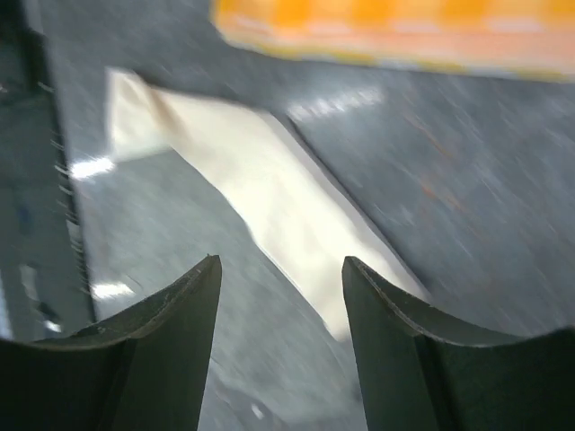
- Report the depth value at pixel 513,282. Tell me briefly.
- 0.212 m.
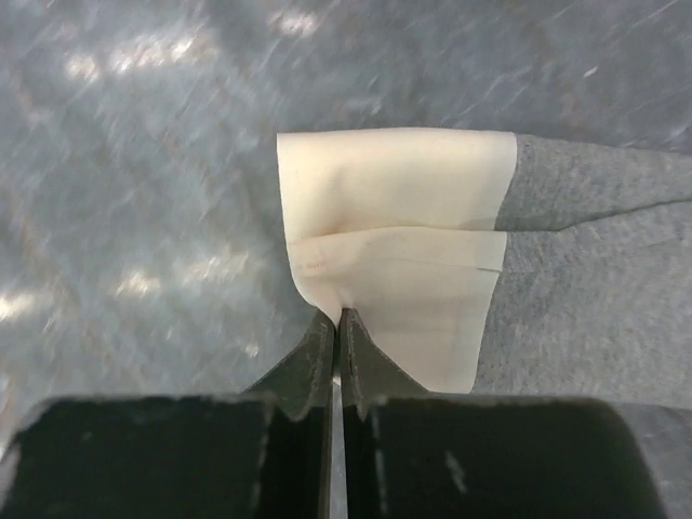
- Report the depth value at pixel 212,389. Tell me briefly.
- 0.160 m.
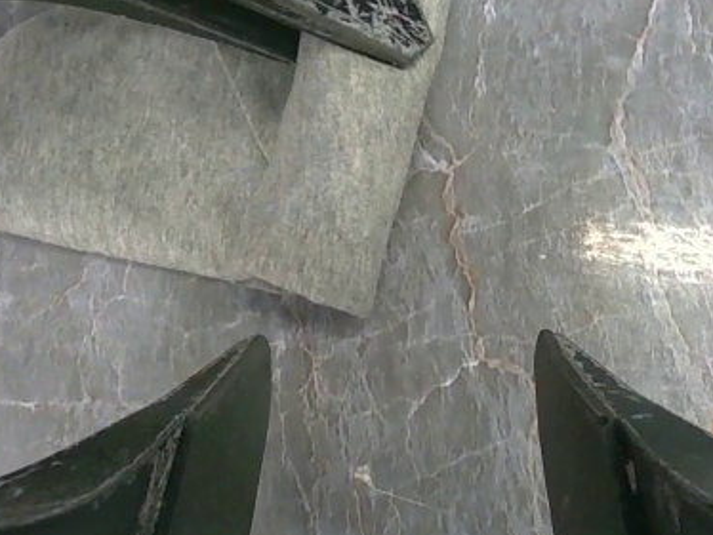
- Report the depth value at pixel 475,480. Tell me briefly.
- 0.186 m.
